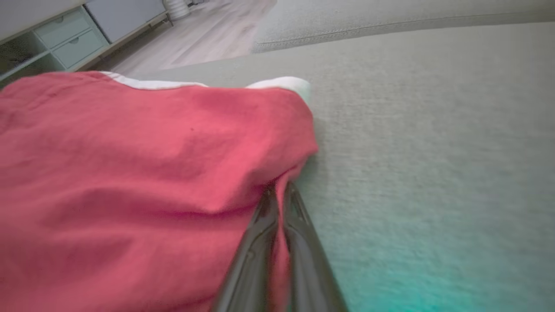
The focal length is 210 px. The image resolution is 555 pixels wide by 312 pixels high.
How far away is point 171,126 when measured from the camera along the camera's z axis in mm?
123

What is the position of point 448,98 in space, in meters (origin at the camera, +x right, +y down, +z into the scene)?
(0.104, -0.046, 0.127)

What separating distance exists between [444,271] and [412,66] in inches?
5.99

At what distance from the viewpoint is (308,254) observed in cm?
6.5

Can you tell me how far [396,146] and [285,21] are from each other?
42.8cm

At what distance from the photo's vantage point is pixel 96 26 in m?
1.68

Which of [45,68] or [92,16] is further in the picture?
[92,16]

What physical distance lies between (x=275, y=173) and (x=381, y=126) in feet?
0.24

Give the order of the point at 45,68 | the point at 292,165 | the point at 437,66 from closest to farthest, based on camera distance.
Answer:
the point at 292,165 < the point at 437,66 < the point at 45,68

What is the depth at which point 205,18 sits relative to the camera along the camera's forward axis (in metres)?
2.32

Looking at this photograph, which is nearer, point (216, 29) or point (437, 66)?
point (437, 66)

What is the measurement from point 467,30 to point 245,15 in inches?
90.09

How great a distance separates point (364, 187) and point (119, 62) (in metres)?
2.59

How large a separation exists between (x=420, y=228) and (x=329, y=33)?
0.41m

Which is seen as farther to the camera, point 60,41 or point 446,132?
point 60,41

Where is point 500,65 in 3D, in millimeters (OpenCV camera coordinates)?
(156, -76, 142)

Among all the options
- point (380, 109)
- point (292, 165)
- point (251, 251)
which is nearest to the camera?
point (251, 251)

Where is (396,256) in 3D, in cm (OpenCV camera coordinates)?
(4.5, 3.2, 8.1)

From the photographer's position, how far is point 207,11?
102.37 inches

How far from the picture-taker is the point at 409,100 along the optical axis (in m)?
0.13

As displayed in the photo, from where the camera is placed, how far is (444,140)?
0.11 metres

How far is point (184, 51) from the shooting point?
1.67m

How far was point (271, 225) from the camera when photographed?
0.253 feet
